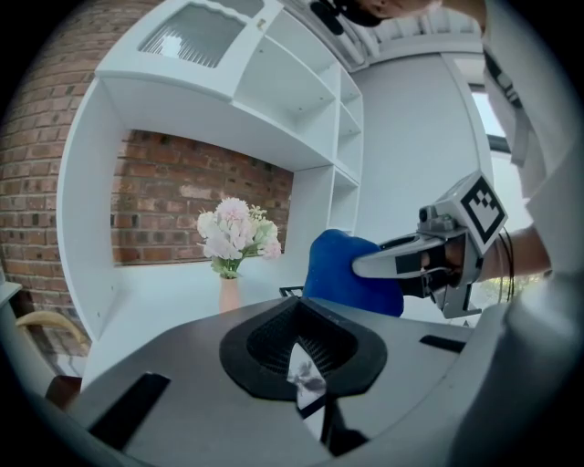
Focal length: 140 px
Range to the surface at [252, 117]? It's about 254 millimetres away.
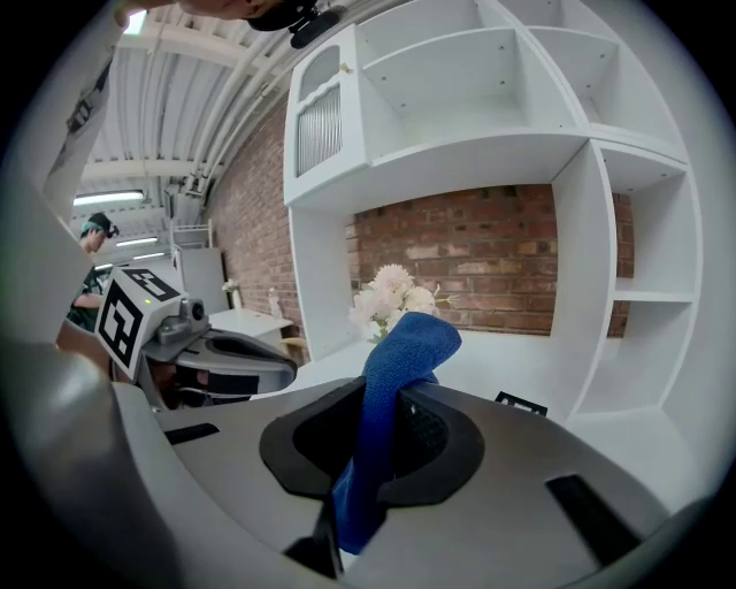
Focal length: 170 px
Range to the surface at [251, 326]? It's about 991 millimetres away.
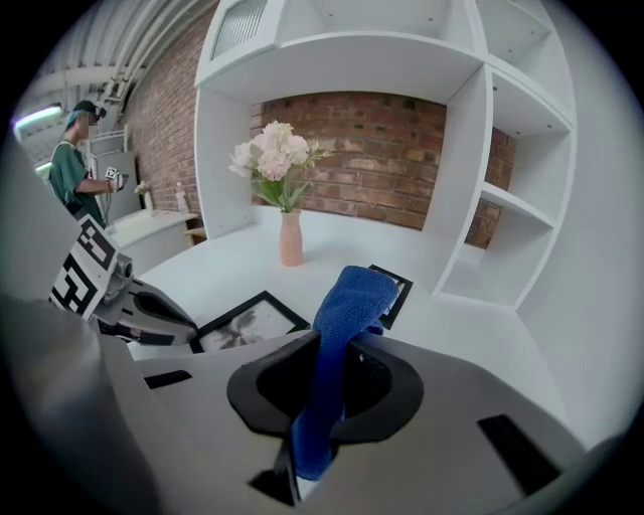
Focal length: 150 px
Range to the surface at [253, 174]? It's about 228 millimetres away.
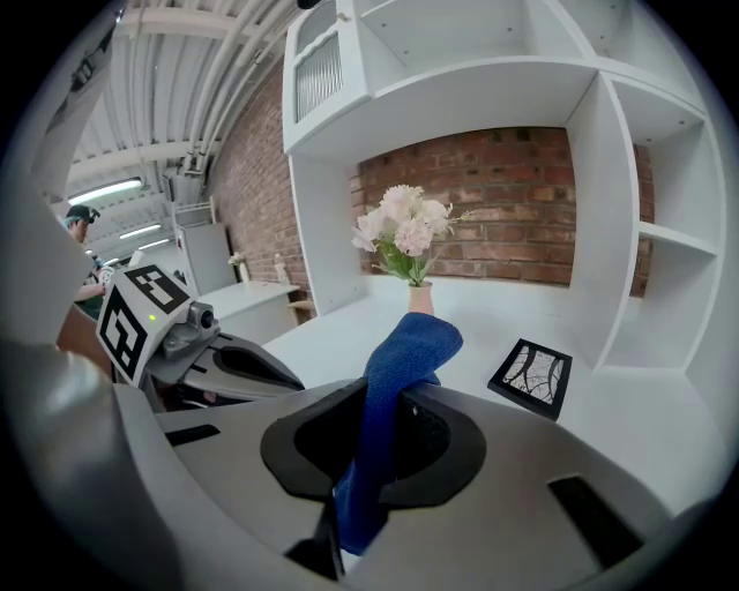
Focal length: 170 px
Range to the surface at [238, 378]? It's about 111 millimetres away.
